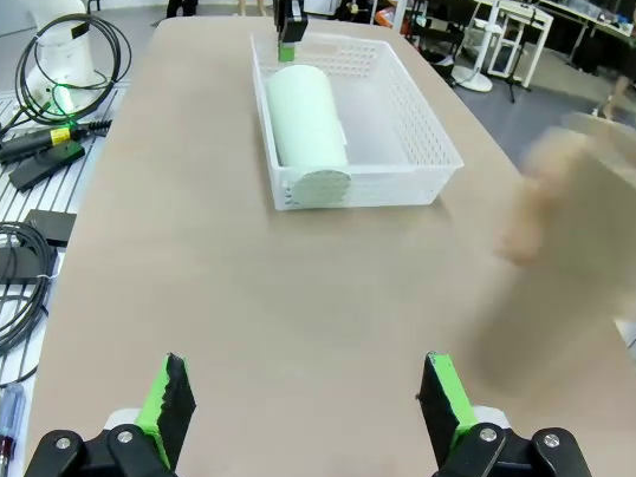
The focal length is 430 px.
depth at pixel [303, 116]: 17.7 in
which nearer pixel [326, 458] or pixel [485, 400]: pixel [326, 458]
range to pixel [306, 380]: 13.1 in
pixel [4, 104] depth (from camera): 31.9 in
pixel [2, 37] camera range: 117.1 in
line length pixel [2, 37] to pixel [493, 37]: 171.7 in
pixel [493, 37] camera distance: 114.1 in
